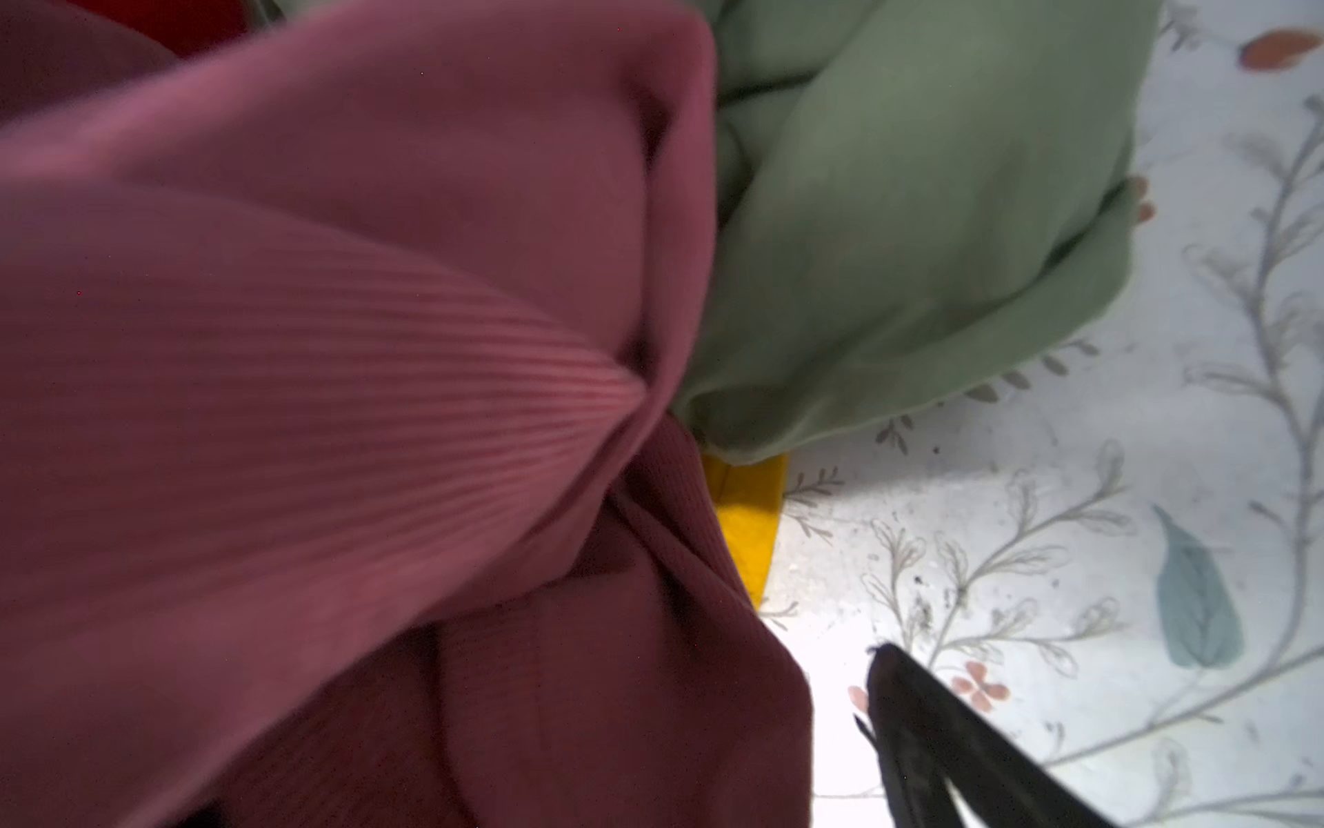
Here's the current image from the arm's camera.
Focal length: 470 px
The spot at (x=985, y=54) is 0.052 m above the table.
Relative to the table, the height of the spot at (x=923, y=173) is 0.051 m.
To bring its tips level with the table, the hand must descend 0.082 m.
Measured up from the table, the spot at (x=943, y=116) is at 0.052 m.
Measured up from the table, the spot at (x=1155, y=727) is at 0.000 m.
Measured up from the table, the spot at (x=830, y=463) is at 0.000 m.
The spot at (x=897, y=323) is 0.042 m above the table.
